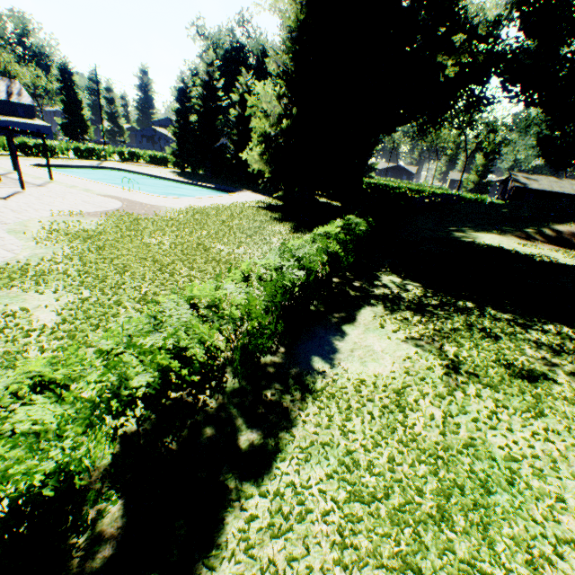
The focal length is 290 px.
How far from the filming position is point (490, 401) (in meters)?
5.02

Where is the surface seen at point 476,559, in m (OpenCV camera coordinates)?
(1.92, 2.76, 2.92)

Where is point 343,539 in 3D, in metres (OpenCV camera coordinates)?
(0.59, 2.65, 3.02)

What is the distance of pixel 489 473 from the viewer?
379cm

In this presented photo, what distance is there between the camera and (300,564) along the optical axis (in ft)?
9.30

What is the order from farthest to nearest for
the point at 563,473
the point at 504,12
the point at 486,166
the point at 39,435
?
the point at 486,166 > the point at 504,12 > the point at 563,473 > the point at 39,435

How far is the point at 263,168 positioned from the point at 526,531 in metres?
27.3

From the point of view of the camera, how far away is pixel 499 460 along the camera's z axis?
156 inches

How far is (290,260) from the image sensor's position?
6.86m

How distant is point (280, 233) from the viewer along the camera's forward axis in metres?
16.1

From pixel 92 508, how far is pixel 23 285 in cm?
703

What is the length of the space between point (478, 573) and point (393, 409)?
2.07m

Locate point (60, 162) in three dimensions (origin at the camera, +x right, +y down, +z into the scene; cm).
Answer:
(-2693, -1488, 3412)

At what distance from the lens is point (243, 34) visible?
46594mm

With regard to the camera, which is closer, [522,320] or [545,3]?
[522,320]

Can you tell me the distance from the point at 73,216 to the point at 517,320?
59.4 feet

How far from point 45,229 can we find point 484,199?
56306mm

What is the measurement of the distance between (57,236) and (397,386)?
12.6 meters

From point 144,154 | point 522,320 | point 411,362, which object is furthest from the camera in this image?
point 144,154

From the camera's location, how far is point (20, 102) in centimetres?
5903

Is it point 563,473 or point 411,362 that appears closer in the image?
point 563,473

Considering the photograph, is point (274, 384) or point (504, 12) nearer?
point (274, 384)

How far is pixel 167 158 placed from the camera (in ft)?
148
